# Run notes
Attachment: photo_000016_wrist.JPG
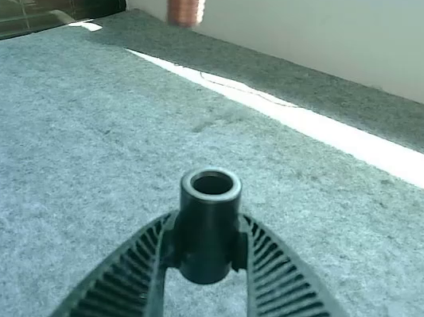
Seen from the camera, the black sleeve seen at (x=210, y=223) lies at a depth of 110 millimetres.
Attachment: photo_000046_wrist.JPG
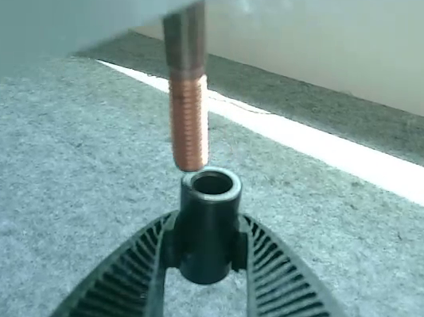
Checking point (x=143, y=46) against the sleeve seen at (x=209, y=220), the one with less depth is the sleeve seen at (x=209, y=220).
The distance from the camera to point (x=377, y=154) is 367 millimetres.
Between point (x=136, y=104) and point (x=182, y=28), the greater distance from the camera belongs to point (x=136, y=104).
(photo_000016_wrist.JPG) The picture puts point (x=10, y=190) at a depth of 315 millimetres.
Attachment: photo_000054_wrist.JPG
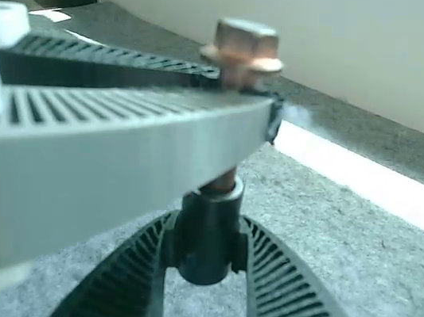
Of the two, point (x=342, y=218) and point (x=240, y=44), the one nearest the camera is point (x=240, y=44).
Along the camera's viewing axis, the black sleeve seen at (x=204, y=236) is 112 millimetres out.
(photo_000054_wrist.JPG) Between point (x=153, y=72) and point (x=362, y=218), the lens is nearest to point (x=153, y=72).
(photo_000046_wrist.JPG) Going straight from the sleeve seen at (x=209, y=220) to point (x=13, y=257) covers 219 millimetres.
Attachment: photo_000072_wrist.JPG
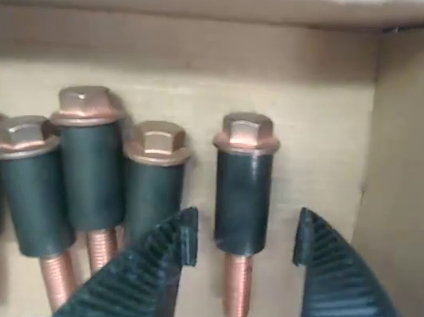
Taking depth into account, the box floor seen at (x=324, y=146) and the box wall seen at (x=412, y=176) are 29 millimetres apart.
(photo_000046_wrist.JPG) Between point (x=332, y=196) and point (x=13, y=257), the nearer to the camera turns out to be point (x=13, y=257).
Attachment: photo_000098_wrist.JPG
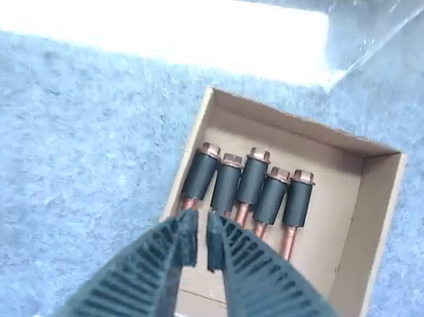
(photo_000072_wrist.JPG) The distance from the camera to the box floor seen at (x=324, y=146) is 124 millimetres.
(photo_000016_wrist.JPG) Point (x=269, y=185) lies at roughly 317 millimetres from the camera.
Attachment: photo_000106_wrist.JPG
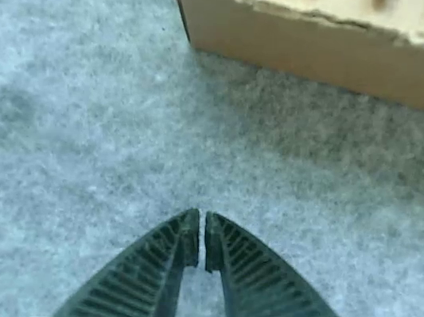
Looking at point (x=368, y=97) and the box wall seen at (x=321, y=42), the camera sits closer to the box wall seen at (x=321, y=42).
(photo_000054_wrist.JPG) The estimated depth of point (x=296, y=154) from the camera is 372 millimetres.
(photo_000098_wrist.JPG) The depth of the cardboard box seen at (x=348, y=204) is 295 millimetres.
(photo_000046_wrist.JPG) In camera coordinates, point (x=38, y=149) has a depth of 376 millimetres.
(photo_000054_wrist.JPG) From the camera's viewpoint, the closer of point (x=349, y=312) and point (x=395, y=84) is point (x=349, y=312).
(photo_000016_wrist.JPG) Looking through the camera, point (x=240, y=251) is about 117 millimetres away.
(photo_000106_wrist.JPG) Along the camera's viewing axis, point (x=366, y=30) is 96 millimetres out.
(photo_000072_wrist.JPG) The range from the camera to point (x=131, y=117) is 123 millimetres.
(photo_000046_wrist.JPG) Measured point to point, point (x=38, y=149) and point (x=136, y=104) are 130 millimetres apart.
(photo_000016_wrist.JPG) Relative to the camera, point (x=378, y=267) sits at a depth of 248 millimetres.
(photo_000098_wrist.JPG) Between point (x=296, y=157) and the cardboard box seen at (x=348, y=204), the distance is 59 millimetres.
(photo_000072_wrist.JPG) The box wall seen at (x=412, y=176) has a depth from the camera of 104 millimetres.
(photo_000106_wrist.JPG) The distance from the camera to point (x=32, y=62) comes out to 151 millimetres.
